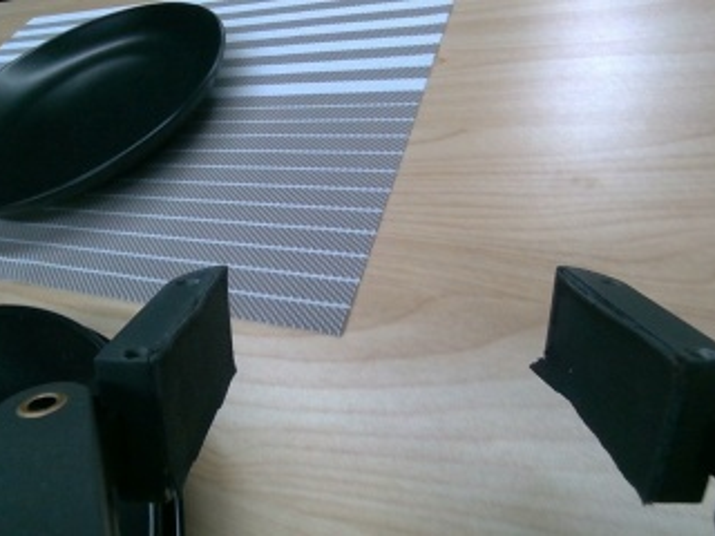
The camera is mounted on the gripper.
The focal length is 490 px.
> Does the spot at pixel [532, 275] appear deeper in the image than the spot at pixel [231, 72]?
No.
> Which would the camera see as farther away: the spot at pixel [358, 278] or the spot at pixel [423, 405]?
The spot at pixel [358, 278].
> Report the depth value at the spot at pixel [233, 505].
About 158 mm.
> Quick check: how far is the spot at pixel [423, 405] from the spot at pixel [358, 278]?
About 60 mm.
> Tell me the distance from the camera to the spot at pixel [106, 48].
About 371 mm.
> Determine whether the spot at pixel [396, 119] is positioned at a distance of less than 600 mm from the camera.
Yes.
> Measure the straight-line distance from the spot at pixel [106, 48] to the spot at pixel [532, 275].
About 366 mm.
